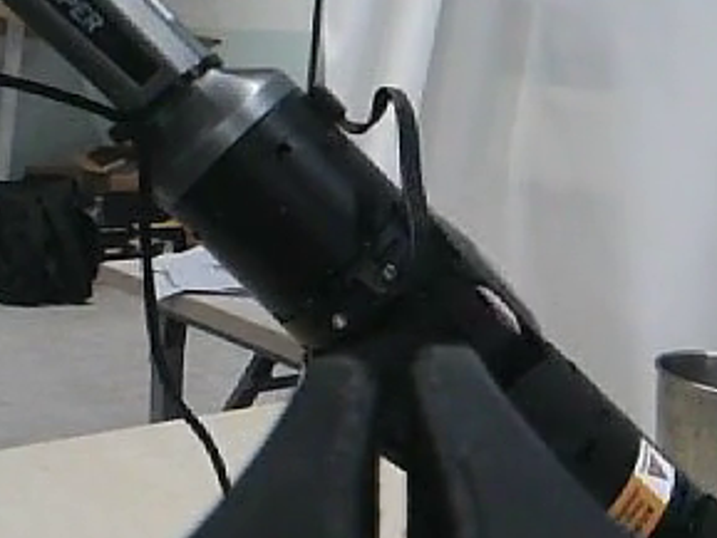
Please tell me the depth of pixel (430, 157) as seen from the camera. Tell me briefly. Its depth is about 3.5 ft.
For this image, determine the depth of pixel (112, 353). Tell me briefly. That's 12.7 ft.
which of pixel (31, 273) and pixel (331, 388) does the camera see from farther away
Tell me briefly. Pixel (31, 273) is further away.
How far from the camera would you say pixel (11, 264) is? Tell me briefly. Its depth is about 14.3 ft.
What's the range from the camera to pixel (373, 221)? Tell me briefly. 1.3 ft or so.
